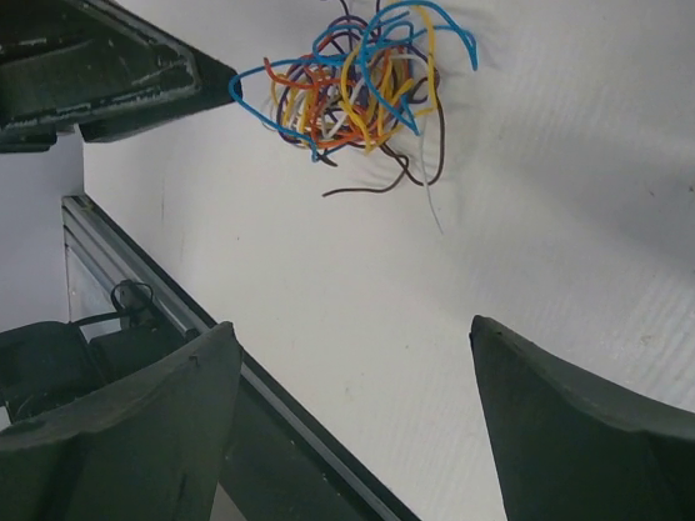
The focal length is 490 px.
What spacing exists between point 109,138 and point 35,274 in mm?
583

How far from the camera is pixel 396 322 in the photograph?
0.911 feet

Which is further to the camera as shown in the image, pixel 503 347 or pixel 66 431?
pixel 503 347

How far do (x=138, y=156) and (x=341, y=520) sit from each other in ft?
1.243

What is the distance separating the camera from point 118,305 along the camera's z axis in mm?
540

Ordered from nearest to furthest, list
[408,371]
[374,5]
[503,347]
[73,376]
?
[503,347] < [374,5] < [408,371] < [73,376]

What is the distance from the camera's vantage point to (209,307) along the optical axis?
43.5 centimetres

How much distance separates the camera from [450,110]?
9.07 inches

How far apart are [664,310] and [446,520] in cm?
17.6

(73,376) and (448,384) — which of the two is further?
(73,376)

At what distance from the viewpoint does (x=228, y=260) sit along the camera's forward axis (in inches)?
15.66

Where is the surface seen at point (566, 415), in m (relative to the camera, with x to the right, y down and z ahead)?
(0.038, 0.027, 0.082)

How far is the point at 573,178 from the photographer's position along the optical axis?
196 millimetres

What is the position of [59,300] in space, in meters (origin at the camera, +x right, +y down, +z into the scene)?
(-0.433, 0.060, 0.738)

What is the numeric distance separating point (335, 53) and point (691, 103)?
173 mm

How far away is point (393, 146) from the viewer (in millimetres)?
258

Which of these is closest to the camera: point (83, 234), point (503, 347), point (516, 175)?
point (503, 347)

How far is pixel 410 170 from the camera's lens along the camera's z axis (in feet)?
0.829

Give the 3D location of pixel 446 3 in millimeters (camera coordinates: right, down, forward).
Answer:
(45, -117, 222)

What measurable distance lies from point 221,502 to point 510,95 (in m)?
0.464

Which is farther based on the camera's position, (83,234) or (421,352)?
(83,234)

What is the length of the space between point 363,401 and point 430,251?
0.116 meters

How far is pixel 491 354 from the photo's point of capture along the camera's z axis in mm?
128
